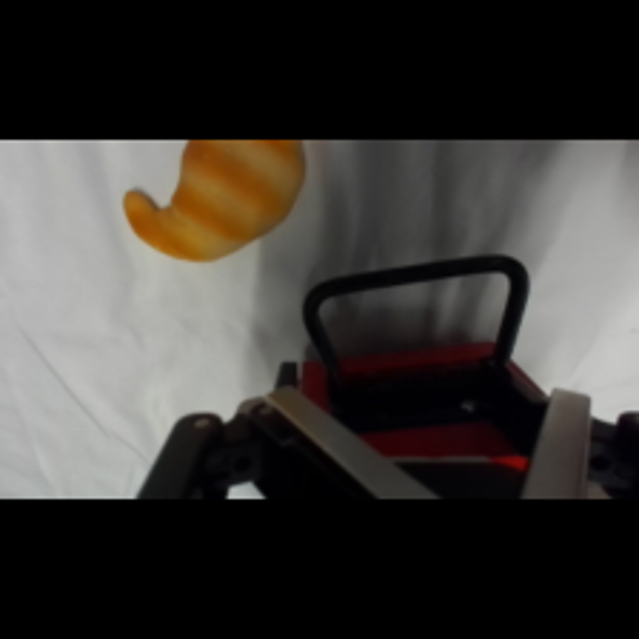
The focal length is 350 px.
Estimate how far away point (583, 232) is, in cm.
18.9
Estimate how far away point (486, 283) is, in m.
0.200
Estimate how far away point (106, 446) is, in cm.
24.7
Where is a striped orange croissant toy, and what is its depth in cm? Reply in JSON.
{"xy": [229, 195], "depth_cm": 15.3}
